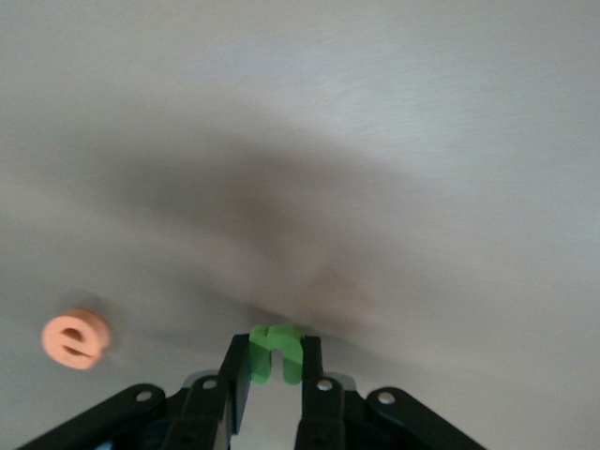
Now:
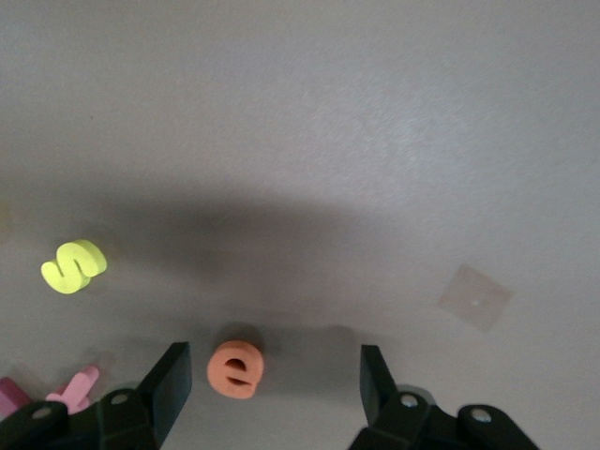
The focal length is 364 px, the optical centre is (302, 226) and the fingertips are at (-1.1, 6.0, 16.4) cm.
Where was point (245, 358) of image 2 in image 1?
[84, 329]
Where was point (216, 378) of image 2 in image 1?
[51, 345]
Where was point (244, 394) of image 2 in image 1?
[82, 364]
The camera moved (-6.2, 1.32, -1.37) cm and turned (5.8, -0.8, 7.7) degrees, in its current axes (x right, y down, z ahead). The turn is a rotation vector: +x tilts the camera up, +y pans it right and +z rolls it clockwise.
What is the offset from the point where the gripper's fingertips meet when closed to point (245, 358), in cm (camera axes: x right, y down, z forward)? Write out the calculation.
In image 1: (84, 329)
Lens distortion: small
Corrected for the turn = (84, 329) rotated by (-5.8, 0.8, -7.7) degrees = (101, 398)
Shift in x = 101 − 245 = -144 px
Pixels from centre = 101 − 302 = -201 px
Depth = (focal length × move right − pixels from centre × move ahead) / shift = (364 × (-6.2) − (-201) × (-1.37)) / (-144) = (-2256.8 − 275.37) / (-144) = -2532.17 / (-144) = 17.6 cm
Right of the camera = (x − centre x) × depth / focal length = (245 − 302) × 17.6 / 364 = -2.8 cm
Down from the camera = (y − centre y) × depth / focal length = (358 − 226) × 17.6 / 364 = 6.4 cm
From the fingertips = (right, down, depth) − fingertips = (-2.8, 6.4, 17.6) − (-1.1, 6.0, 16.4) = (-1.7, 0.4, 1.2) cm
Would the fingertips close on that exact spot? maybe
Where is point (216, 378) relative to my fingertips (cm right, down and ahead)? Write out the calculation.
In image 1: (51, 345)
Lens distortion: small
Corrected for the turn = (51, 345) rotated by (-5.8, 0.8, -7.7) degrees = (69, 420)
Shift in x = 69 − 216 = -147 px
Pixels from centre = 69 − 302 = -233 px
Depth = (focal length × move right − pixels from centre × move ahead) / shift = (364 × (-6.2) − (-233) × (-1.37)) / (-147) = (-2256.8 − 319.21) / (-147) = -2576.01 / (-147) = 17.5 cm
Right of the camera = (x − centre x) × depth / focal length = (216 − 302) × 17.5 / 364 = -4.1 cm
Down from the camera = (y − centre y) × depth / focal length = (378 − 226) × 17.5 / 364 = 7.3 cm
From the fingertips = (right, down, depth) − fingertips = (-4.1, 7.3, 17.5) − (-1.1, 6.0, 16.4) = (-3.0, 1.3, 1.1) cm
Would the fingertips close on that exact spot? maybe
